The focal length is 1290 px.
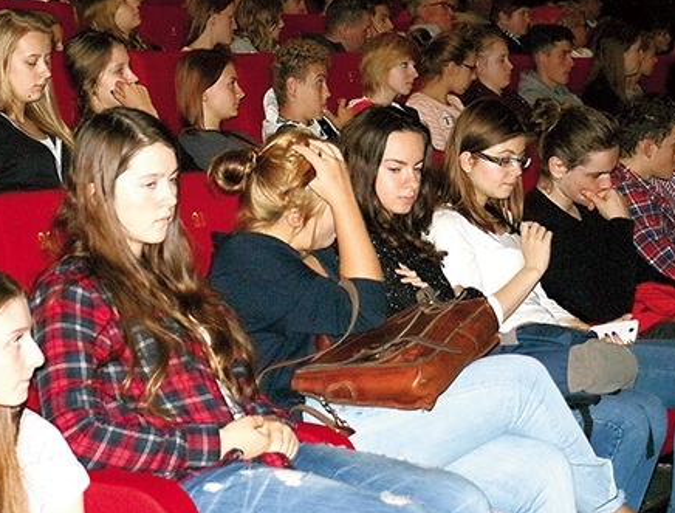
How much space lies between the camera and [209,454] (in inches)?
74.3

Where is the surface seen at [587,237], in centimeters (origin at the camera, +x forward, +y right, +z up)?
(309, 60, 4)

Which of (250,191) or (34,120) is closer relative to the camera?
(250,191)

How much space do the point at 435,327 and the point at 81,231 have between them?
2.17ft

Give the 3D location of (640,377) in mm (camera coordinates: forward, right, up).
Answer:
(2890, 679, -271)

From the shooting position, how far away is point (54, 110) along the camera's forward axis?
2942 millimetres

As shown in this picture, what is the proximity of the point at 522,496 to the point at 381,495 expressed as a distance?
0.41 m

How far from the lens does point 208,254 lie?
98.8 inches

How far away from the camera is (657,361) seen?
2.90 m

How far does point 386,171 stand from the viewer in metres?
2.57

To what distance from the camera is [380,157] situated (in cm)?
257

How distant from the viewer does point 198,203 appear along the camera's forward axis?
99.5 inches

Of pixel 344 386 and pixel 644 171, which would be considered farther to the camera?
pixel 644 171

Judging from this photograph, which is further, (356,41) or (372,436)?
(356,41)

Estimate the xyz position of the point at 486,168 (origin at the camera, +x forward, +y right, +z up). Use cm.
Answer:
(288, 33, 20)

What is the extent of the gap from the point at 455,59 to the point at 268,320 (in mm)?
2306

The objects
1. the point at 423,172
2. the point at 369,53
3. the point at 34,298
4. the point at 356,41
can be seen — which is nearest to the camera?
the point at 34,298

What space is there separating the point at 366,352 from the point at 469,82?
7.98 ft

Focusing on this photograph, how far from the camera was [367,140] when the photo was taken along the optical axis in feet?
8.42

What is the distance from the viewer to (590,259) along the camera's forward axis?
3.08m

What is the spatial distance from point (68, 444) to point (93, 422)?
44mm

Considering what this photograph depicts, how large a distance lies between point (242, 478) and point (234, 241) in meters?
0.48

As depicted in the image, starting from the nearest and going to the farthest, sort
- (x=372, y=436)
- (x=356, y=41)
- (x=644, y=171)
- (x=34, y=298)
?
(x=34, y=298) < (x=372, y=436) < (x=644, y=171) < (x=356, y=41)
